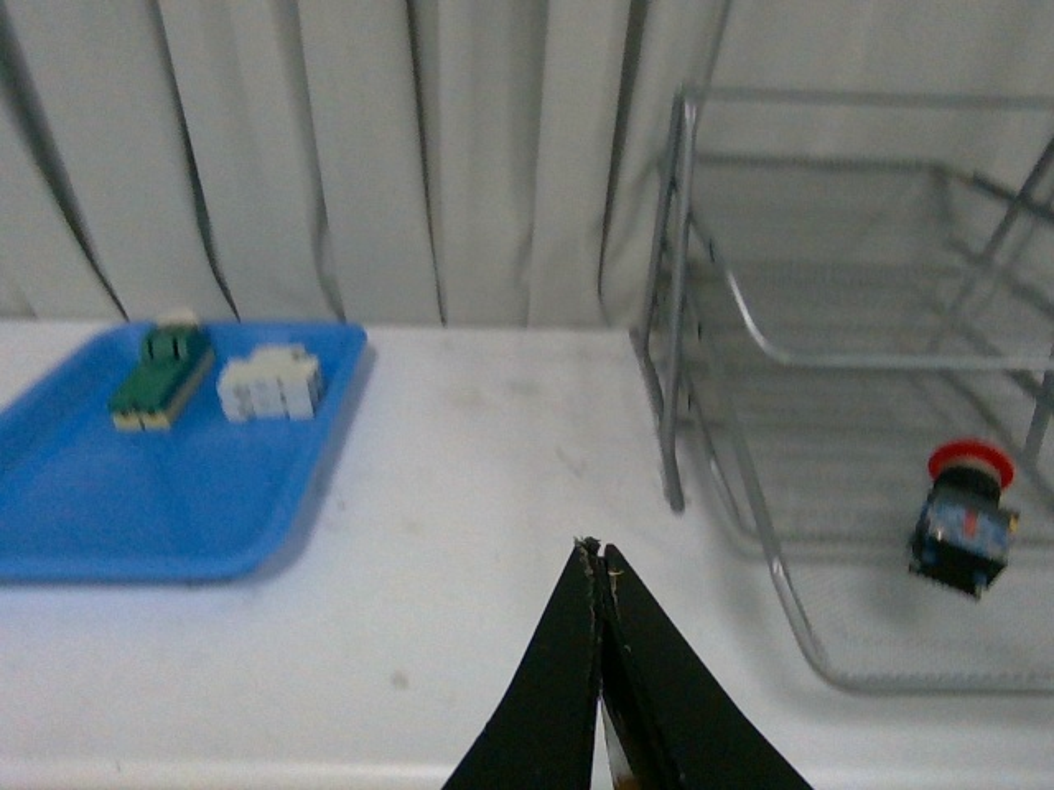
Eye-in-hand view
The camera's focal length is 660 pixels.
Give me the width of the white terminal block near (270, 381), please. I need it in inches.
3.2
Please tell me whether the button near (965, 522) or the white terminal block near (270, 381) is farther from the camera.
white terminal block
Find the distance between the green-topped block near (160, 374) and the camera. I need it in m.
0.559
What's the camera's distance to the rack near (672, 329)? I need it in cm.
47.8
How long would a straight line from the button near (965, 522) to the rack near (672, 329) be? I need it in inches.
9.1
